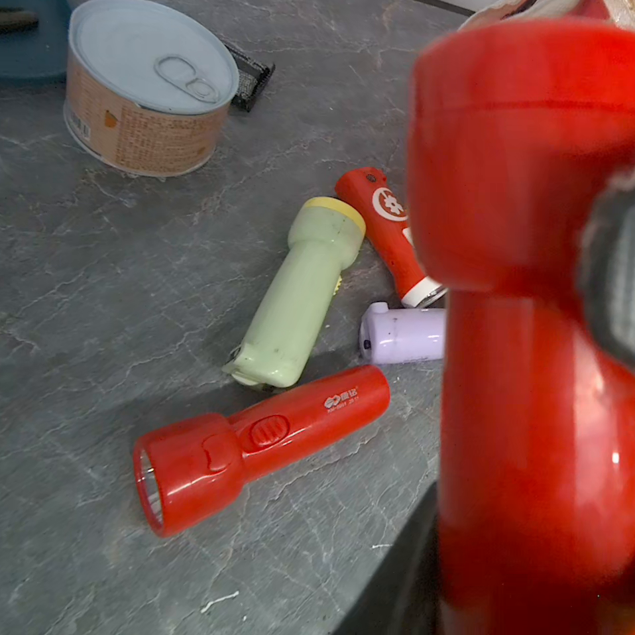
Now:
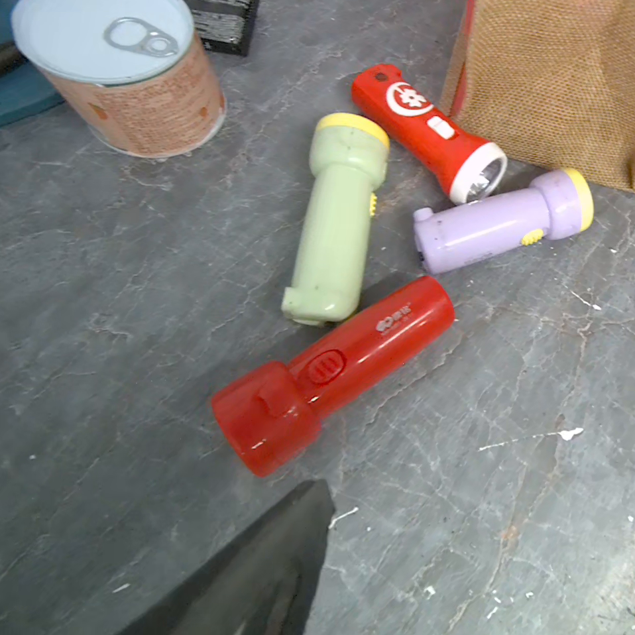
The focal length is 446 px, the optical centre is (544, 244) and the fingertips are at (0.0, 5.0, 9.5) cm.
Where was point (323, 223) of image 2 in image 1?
[295, 292]
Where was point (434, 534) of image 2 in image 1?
[310, 633]
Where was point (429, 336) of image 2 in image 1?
[361, 422]
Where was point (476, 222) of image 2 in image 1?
[425, 328]
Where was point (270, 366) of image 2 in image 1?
[213, 417]
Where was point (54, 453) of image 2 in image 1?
out of view
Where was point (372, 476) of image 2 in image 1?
[262, 559]
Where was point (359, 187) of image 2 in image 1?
[332, 267]
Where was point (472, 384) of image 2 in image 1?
[379, 478]
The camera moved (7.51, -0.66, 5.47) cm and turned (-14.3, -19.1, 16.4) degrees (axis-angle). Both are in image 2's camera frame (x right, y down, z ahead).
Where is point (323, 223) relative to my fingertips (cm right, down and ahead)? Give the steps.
In image 1: (295, 292)
Lens distortion: small
Without the rotation = (295, 292) rotated by (14.3, 19.1, -16.4) degrees = (470, 222)
Shift in x = 470 - 323 = 147 px
Pixels from centre = 470 - 544 = -74 px
Depth = (focal length * move right - pixels from centre * move ahead) / shift = (446 * 7.51 - (-74) * 5.47) / 147 = (3349.46 - (-404.78)) / 147 = 3754.24 / 147 = 25.5 cm
Right of the camera = (x - centre x) * depth / focal length = (323 - 544) * 25.5 / 446 = -12.6 cm
Down from the camera = (y - centre y) * depth / focal length = (223 - 244) * 25.5 / 446 = -1.2 cm
Offset = (right, down, depth) - fingertips = (-12.6, -1.2, 25.5) - (0.0, 5.0, 9.5) = (-12.6, -6.2, 16.0) cm
Between the fingers? no
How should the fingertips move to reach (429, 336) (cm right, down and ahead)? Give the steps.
In image 1: (361, 422)
Lens distortion: small
Without the rotation = (361, 422) rotated by (14.3, 19.1, -16.4) degrees = (559, 315)
Shift in x = 559 - 429 = 130 px
Pixels from centre = 559 - 544 = 15 px
Depth = (focal length * move right - pixels from centre * move ahead) / shift = (446 * 7.51 - 15 * 5.47) / 130 = (3349.46 - 82.05) / 130 = 3267.41 / 130 = 25.1 cm
Right of the camera ≈ -6.5 cm
Down from the camera ≈ 4.9 cm
Offset = (right, down, depth) - fingertips = (-6.5, 4.9, 25.1) - (0.0, 5.0, 9.5) = (-6.5, -0.1, 15.6) cm
Between the fingers? no
